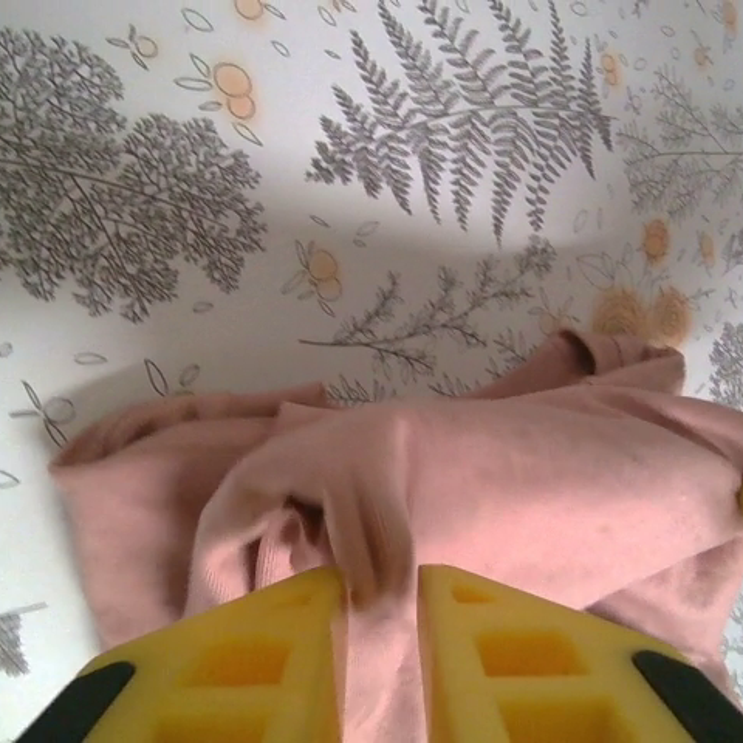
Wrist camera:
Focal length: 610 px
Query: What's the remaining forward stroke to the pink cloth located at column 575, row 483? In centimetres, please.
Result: 5.2 centimetres
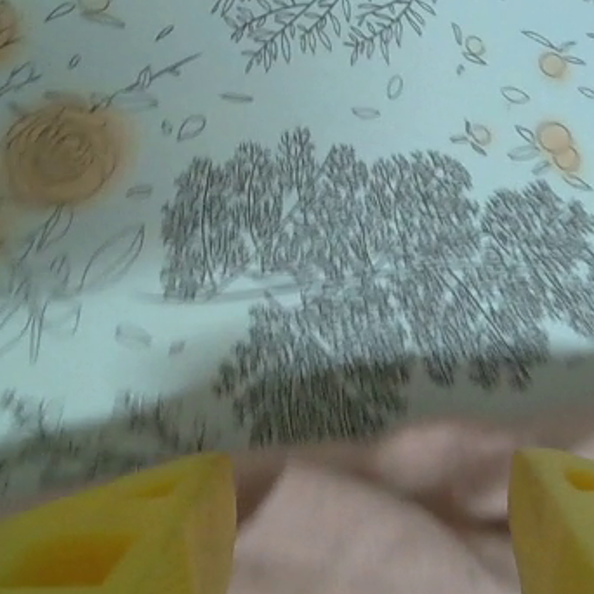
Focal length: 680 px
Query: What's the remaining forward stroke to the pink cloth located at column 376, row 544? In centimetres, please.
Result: 3.8 centimetres
